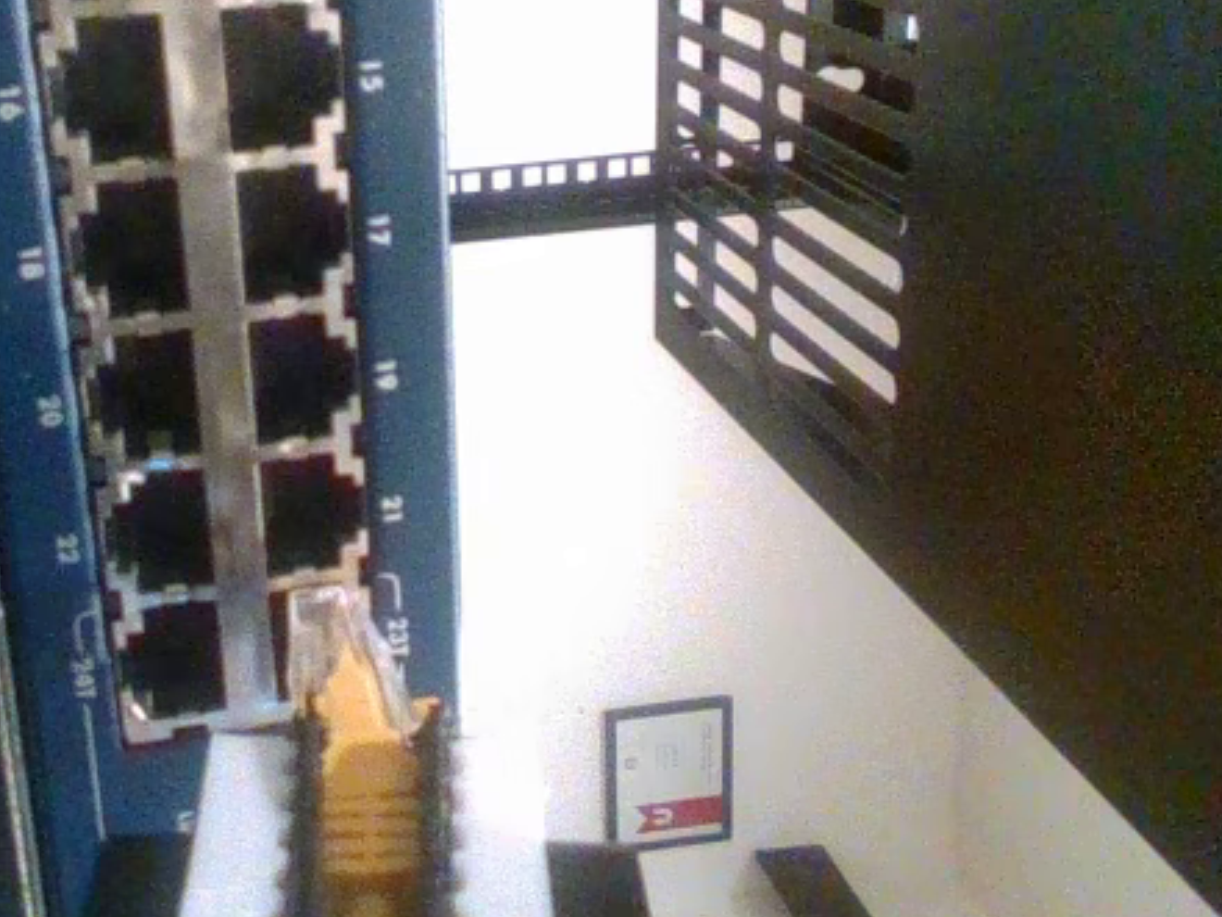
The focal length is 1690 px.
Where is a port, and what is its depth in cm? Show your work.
Pixel: (295, 220)
Edge pixels: (290, 168), (299, 296)
Size in the image = √((299 − 290)² + (296 − 168)²) = 128 px
Actual size ≈ 1.2 cm
Distance = focal length × actual size / size in the image = 1690 × 1.2 / 128 = 15.8 cm
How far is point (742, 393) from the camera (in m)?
0.56
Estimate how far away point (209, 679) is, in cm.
16.9
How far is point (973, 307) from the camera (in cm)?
38.6
